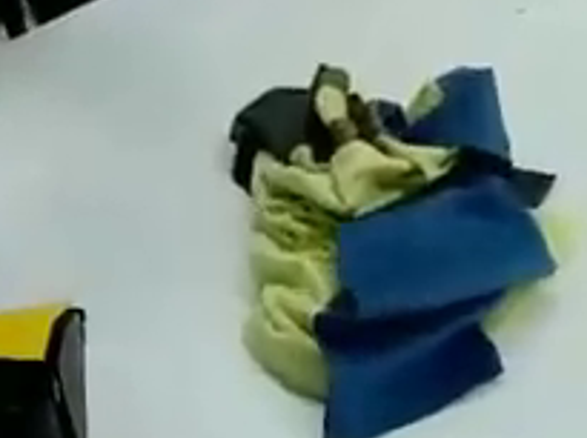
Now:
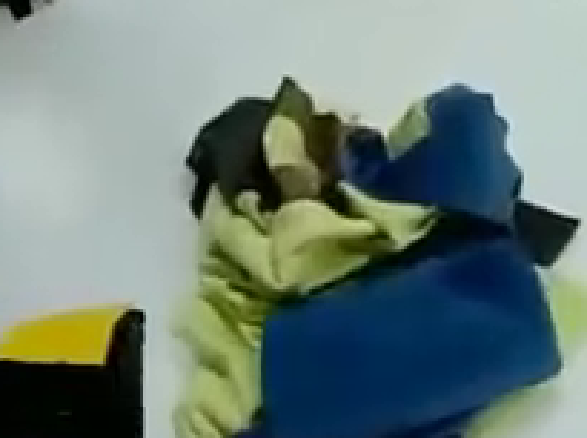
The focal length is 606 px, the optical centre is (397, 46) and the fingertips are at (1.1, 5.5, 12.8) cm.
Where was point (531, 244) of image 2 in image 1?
[523, 189]
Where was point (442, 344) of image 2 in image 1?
[469, 247]
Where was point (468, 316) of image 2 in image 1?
[485, 229]
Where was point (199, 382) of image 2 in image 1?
[268, 293]
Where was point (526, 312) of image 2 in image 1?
[527, 232]
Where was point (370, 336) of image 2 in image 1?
[416, 240]
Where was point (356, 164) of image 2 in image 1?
[385, 126]
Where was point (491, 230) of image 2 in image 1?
[498, 166]
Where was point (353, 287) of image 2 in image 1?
[394, 213]
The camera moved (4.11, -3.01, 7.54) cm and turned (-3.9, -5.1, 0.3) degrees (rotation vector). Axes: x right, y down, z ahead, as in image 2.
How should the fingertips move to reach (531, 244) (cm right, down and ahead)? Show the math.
In image 1: (523, 189)
Lens distortion: significant, but it mostly cancels in the depth
With the camera's turn undone = (523, 189) rotated by (3.9, 5.1, -0.3) degrees = (579, 148)
Disparity in y = 148 - 244 = -96 px
Pixels from centre = 148 - 46 = 102 px
Depth = (focal length * move down - pixels from centre * move ahead) / disparity = (606 * (-3.01) - 102 * 7.54) / (-96) = (-1824.06 - 769.08) / (-96) = -2593.14 / (-96) = 27.0 cm
Right of the camera: about 6.3 cm
Down from the camera: about 9.3 cm
Offset = (right, down, depth) - fingertips = (6.3, 9.3, 27.0) - (1.1, 5.5, 12.8) = (5.2, 3.8, 14.2) cm
Between the fingers? no
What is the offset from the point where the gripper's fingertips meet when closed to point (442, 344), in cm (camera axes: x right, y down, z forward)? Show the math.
In image 1: (469, 247)
Lens distortion: too large to triangulate
Depth: about 19.2 cm
Right of the camera: about 1.6 cm
Down from the camera: about 10.4 cm
Offset = (right, down, depth) - fingertips = (1.6, 10.4, 19.2) - (1.1, 5.5, 12.8) = (0.5, 4.9, 6.4) cm
Between the fingers? no
